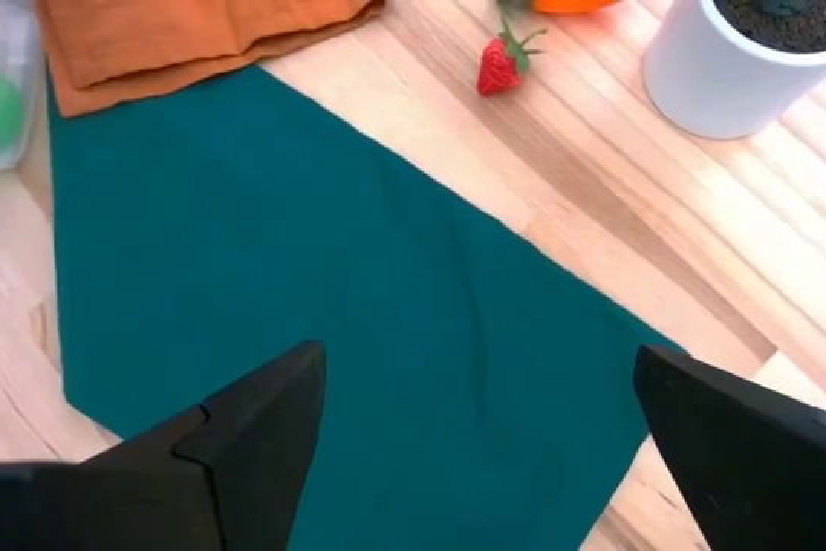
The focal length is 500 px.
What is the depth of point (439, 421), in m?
0.276
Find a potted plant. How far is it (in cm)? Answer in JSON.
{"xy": [741, 52], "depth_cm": 25.2}
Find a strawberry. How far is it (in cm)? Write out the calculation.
Pixel: (505, 58)
Edges: (487, 46), (526, 70)
Span in pixels = √((526 − 487)² + (70 − 46)²) = 46 px
True span ≈ 2.8 cm
Depth = focal length × true span ÷ span in pixels = 500 × 2.8 ÷ 46 = 30.4 cm
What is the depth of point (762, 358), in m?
0.286
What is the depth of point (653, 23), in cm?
34.1
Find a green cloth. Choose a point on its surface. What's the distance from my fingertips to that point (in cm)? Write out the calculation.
Where the fingertips would meet: pixel (477, 364), depth ≈ 10.9 cm
Green cloth: pixel (257, 236), depth ≈ 30.5 cm
Forward = object depth − fingertip depth = 30.5 − 10.9 = 19.6 cm
Right of the fingertips ≈ -11.6 cm
Down from the fingertips ≈ -4.5 cm
Distance = √(forward² + right² + down²) = √(19.6² + (-11.6)² + (-4.5)²) = 23.2 cm
